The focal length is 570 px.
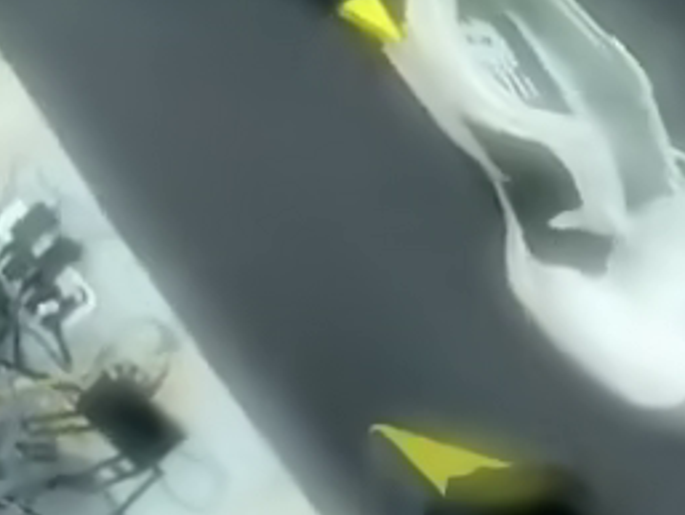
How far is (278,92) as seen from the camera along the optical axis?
331 millimetres

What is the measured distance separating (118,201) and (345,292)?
15.4 cm

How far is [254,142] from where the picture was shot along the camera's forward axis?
13.11 inches

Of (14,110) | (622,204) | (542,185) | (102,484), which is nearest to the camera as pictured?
(622,204)

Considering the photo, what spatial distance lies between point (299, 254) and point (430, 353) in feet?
0.33

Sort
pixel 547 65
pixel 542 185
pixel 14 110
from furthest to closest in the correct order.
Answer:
pixel 14 110 → pixel 547 65 → pixel 542 185

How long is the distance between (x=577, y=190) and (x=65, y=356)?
39.66 inches

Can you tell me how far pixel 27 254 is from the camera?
0.96 metres

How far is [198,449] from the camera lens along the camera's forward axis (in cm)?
101.6

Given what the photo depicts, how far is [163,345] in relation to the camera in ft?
3.29

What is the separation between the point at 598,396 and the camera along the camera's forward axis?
338 mm

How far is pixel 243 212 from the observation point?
335 mm

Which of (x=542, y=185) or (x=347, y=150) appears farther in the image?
(x=347, y=150)

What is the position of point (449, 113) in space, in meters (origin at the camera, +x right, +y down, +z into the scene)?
(0.062, -0.077, 0.302)

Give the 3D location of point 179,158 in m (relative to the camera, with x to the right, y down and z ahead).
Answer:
(-0.100, -0.061, 0.334)

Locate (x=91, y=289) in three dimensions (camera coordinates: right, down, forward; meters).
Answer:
(-0.470, 0.065, 0.987)

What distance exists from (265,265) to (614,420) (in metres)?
0.26

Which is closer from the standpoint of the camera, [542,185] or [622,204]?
[622,204]

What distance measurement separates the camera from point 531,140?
0.25 meters

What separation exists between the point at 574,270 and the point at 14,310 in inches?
41.22

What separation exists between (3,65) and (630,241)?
1302mm

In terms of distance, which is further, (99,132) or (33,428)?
(33,428)

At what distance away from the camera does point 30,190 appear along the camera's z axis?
982 mm
